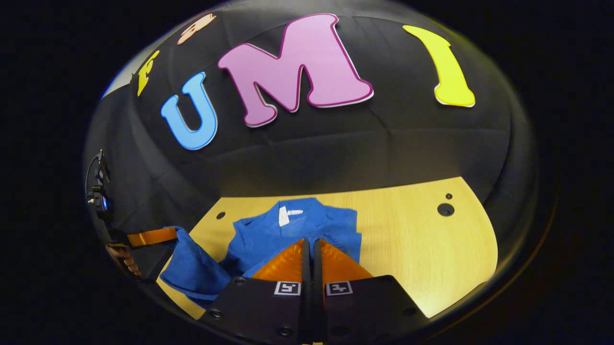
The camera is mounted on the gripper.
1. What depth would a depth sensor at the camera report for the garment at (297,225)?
0.432 m.
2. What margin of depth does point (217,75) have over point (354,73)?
0.047 m.
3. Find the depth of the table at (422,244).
0.245 m.
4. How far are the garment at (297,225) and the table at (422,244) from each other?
0.349 m.
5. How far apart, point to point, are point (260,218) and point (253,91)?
0.453 m.
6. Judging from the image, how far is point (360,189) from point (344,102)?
0.320 m.
